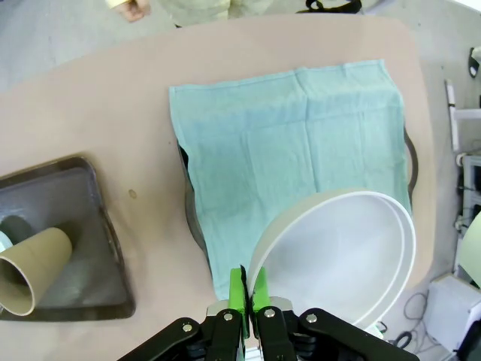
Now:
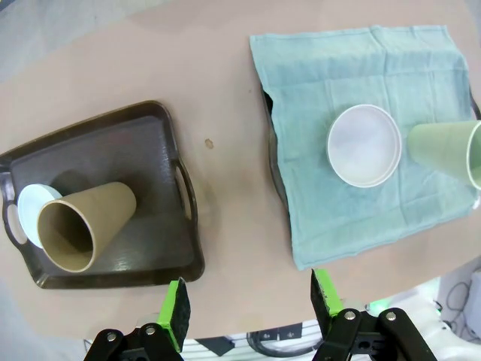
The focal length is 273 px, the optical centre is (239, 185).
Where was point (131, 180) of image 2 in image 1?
[66, 226]
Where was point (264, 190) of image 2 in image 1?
[186, 237]
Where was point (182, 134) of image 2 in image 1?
[108, 185]
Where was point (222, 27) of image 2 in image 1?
[144, 78]
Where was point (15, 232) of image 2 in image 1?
out of view
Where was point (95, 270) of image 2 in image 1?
[42, 305]
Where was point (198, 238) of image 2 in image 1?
[128, 280]
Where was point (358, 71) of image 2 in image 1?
[278, 119]
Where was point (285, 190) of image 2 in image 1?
[203, 239]
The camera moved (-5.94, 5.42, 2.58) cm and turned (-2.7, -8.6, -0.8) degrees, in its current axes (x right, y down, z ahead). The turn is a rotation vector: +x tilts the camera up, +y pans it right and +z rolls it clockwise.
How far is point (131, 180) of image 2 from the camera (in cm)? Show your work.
Match in image 1: (66, 226)
Lens distortion: too large to triangulate
Depth by eye ~ 40.8 cm
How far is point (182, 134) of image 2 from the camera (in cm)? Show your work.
Match in image 1: (108, 185)
Lens distortion: too large to triangulate
Depth by eye ~ 39.7 cm
